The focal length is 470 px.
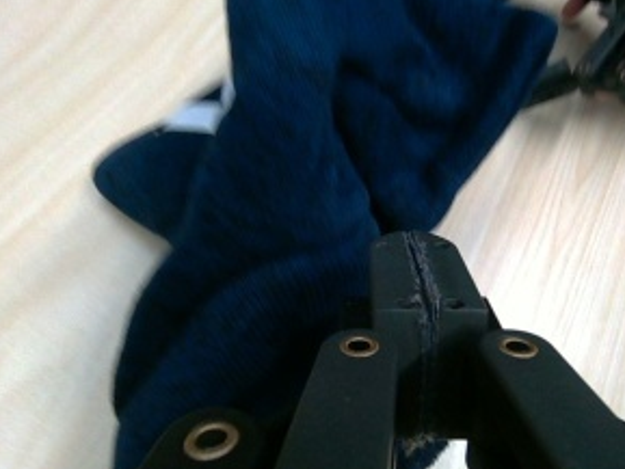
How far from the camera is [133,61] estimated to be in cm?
25.9

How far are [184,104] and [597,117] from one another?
253 millimetres

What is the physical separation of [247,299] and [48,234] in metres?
0.12

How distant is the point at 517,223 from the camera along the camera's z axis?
246mm

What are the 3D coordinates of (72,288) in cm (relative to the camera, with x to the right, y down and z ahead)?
(-9.8, 2.2, 20.6)

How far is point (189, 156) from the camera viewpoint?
0.21 meters

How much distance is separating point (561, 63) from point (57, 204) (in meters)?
0.26

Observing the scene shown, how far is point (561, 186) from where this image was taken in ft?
0.85

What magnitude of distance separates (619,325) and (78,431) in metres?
0.25

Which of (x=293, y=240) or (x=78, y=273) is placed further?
(x=78, y=273)

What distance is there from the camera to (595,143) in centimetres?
27.7

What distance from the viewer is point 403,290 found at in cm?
8.3

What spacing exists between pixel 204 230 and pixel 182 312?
30 mm

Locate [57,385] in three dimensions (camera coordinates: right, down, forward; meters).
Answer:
(-0.096, 0.058, 0.190)

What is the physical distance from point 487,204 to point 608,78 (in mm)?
92

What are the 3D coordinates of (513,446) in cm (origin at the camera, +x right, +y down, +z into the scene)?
(2.6, 2.7, 5.7)

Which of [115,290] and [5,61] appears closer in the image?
[115,290]

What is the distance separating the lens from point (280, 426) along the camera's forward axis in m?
0.06

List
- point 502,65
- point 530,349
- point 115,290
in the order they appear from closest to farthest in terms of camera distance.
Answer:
point 530,349, point 502,65, point 115,290

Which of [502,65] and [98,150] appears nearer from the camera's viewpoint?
[502,65]

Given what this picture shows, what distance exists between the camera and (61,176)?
0.23m

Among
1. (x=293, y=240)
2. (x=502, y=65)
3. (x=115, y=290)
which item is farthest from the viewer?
(x=115, y=290)

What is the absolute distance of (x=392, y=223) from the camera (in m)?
0.20
